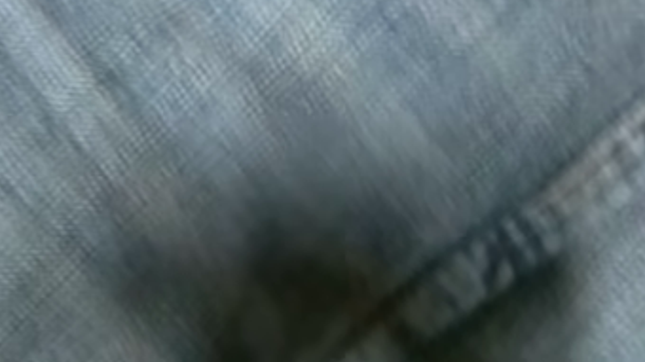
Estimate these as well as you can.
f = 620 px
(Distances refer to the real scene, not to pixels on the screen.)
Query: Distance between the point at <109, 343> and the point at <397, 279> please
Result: 4.5 cm
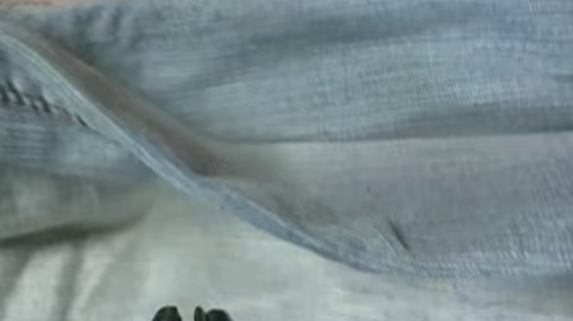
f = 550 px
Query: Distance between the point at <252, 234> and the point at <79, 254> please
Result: 5.8 cm
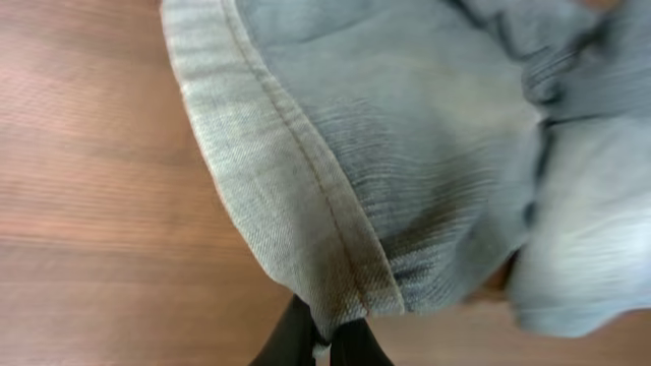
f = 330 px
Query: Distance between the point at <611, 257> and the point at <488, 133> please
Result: 11.6 cm
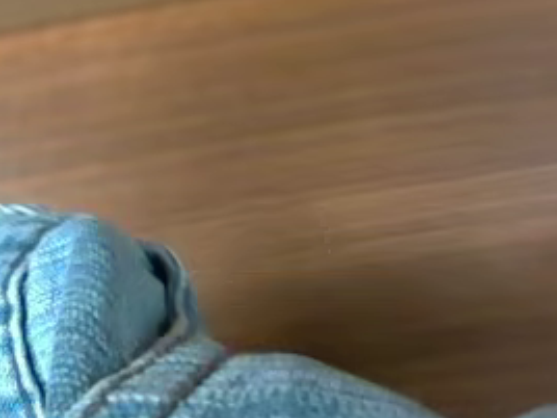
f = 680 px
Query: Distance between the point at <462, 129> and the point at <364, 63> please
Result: 6.6 cm
